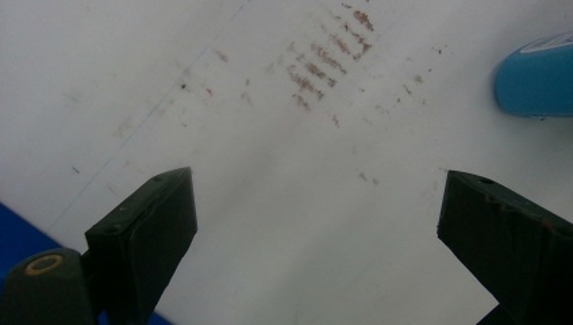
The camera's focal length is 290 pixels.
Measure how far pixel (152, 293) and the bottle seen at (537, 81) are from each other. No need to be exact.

approximately 22 centimetres

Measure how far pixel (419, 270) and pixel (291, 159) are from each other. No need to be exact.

approximately 13 centimetres

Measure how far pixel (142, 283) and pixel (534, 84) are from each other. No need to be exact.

approximately 22 centimetres

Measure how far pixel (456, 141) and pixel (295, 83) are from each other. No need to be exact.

approximately 12 centimetres

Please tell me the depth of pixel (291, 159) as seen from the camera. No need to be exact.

approximately 21 centimetres

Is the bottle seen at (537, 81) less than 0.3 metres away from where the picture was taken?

yes

